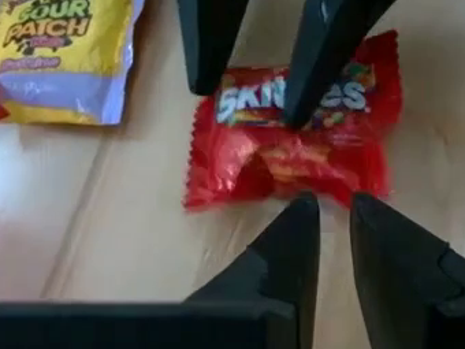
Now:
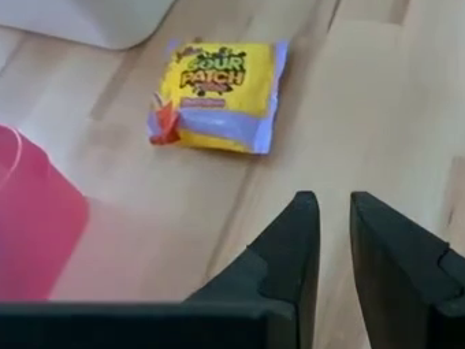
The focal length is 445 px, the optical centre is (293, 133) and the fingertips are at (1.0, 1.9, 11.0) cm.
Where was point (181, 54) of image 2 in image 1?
[14, 2]
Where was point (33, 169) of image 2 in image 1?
out of view
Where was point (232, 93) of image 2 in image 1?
[71, 48]
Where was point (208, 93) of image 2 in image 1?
[38, 51]
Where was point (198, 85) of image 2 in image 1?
[26, 41]
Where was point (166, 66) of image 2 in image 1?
out of view
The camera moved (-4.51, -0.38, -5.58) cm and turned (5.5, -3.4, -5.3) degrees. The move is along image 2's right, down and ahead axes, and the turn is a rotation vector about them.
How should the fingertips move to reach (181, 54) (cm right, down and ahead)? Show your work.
Match in image 1: (14, 2)
Lens distortion: small
Corrected for the turn = (14, 2) rotated by (-5.5, 3.4, 5.3) degrees = (66, 28)
Parallax in x = 66 - 181 = -115 px
Pixels from centre = 66 - 293 = -227 px
Depth = (focal length × move right - pixels from centre × move ahead) / parallax = (445 × (-4.51) - (-227) × (-5.58)) / (-115) = (-2006.95 - 1266.66) / (-115) = -3273.61 / (-115) = 28.5 cm
Right of the camera = (x - centre x) × depth / focal length = (181 - 293) × 28.5 / 445 = -7.2 cm
Down from the camera = (y - centre y) × depth / focal length = (54 - 133) × 28.5 / 445 = -5.1 cm
Offset = (right, down, depth) - fingertips = (-7.2, -5.1, 28.5) - (1.0, 1.9, 11.0) = (-8.2, -7.0, 17.5) cm
Is that point where the fingertips would close? no
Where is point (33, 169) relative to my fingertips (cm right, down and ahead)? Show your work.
Match in image 1: out of view, so can't triangulate
Depth ≈ 19.9 cm
Right of the camera ≈ -11.8 cm
Down from the camera ≈ 1.6 cm
Offset = (right, down, depth) - fingertips = (-11.8, 1.6, 19.9) - (1.0, 1.9, 11.0) = (-12.8, -0.3, 8.9) cm
Is that point where the fingertips would close? no
